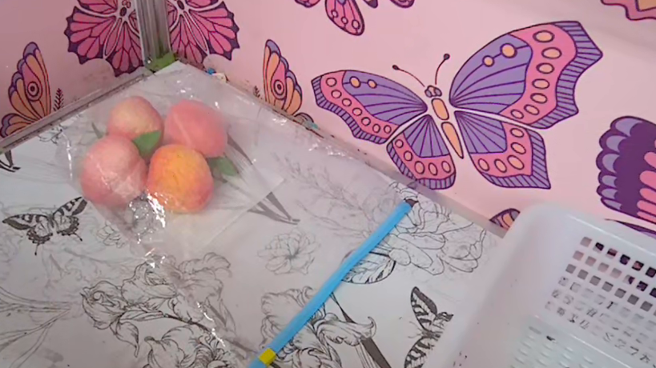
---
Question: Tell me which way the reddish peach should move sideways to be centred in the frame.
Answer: Right.

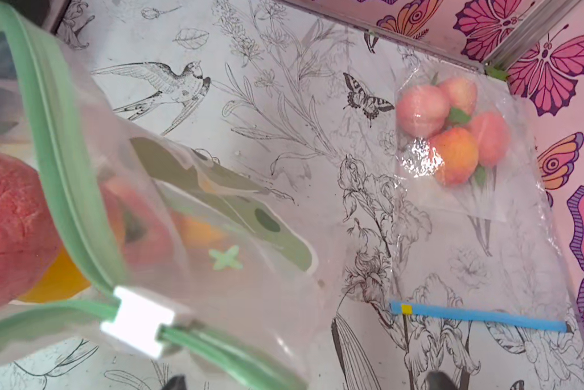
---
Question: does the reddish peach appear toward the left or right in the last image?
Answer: Right.

